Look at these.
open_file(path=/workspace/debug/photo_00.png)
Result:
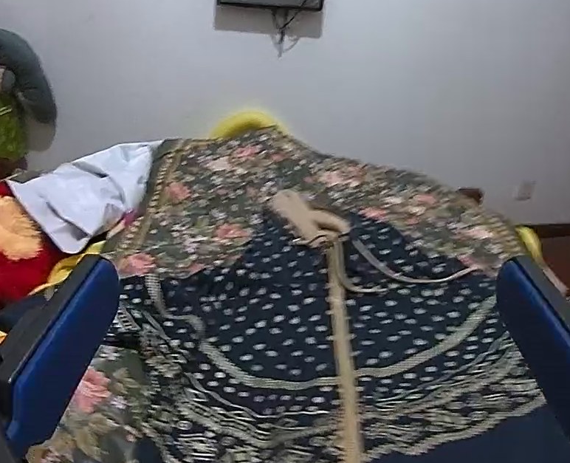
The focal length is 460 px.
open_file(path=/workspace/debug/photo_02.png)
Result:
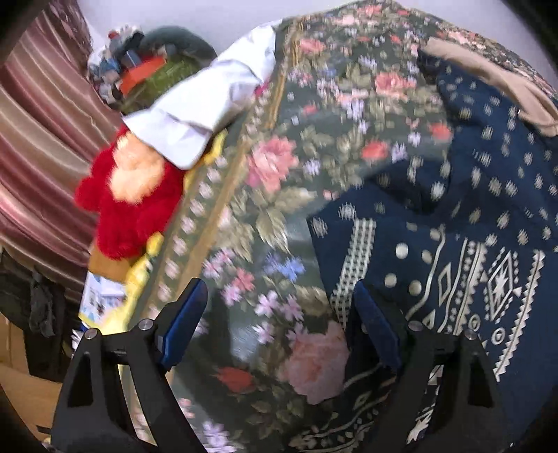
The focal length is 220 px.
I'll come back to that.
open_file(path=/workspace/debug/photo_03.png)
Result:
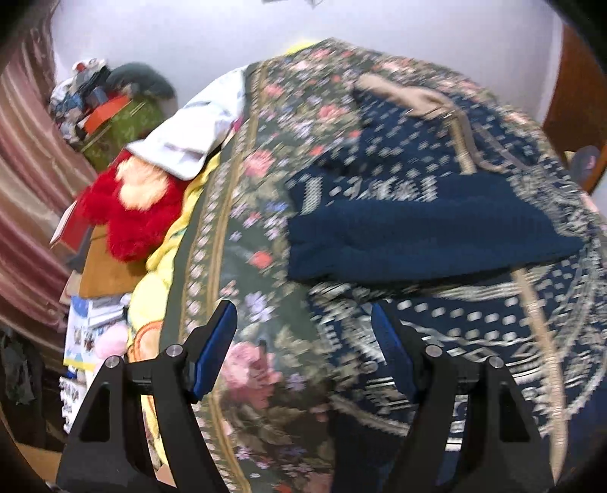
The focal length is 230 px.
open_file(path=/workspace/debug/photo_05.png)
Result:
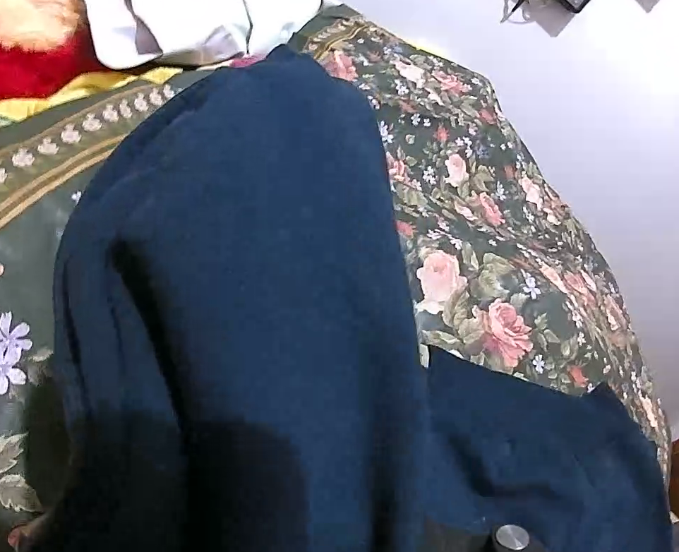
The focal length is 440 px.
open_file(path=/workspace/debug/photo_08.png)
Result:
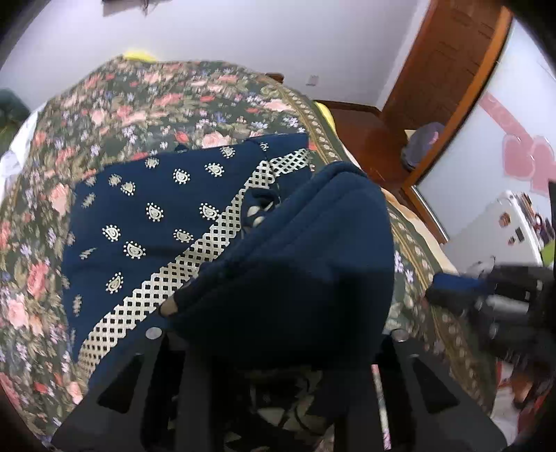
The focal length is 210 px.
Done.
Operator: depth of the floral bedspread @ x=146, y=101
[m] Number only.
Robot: 0.37
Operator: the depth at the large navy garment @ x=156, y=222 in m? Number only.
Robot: 0.11
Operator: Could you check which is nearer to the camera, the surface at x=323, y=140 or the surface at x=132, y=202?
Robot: surface at x=132, y=202
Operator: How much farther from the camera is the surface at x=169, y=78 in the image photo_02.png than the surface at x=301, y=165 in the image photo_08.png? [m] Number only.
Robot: 0.75
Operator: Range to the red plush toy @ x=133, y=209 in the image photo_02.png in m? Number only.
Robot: 0.26
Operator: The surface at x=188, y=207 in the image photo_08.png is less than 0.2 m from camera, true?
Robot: yes
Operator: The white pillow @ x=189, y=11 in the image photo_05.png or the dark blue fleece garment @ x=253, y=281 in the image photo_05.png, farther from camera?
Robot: white pillow
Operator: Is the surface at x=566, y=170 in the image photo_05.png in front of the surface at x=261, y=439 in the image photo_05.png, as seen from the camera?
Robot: no
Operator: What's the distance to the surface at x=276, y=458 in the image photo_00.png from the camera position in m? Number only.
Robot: 0.39
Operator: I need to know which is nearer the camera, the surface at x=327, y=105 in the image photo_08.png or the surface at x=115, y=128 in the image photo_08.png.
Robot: surface at x=115, y=128 in the image photo_08.png
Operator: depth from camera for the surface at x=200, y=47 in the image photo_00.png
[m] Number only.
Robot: 1.65
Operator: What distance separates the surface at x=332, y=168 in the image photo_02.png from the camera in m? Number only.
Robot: 0.16
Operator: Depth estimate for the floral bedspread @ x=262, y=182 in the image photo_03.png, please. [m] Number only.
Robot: 0.30
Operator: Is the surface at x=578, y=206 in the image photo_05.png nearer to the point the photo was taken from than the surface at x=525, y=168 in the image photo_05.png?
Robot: no
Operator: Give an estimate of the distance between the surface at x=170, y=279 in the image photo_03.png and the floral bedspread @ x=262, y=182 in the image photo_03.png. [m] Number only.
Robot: 0.17
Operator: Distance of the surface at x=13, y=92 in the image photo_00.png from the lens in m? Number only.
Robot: 1.55
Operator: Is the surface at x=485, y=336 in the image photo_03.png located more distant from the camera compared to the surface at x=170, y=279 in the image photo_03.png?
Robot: no
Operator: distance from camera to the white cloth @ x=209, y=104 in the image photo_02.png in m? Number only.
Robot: 0.29
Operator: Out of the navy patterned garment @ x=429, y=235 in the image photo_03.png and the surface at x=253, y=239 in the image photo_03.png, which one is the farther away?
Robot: surface at x=253, y=239 in the image photo_03.png
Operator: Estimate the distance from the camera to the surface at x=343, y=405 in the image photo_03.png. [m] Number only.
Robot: 0.16
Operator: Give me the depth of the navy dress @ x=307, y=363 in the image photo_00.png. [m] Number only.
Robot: 0.52
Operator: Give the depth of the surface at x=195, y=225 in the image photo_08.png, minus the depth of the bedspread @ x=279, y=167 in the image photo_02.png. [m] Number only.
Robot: -0.06
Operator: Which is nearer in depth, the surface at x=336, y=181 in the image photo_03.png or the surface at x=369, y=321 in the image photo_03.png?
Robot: surface at x=369, y=321 in the image photo_03.png
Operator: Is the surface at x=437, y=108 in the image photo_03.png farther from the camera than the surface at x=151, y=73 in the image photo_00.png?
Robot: no
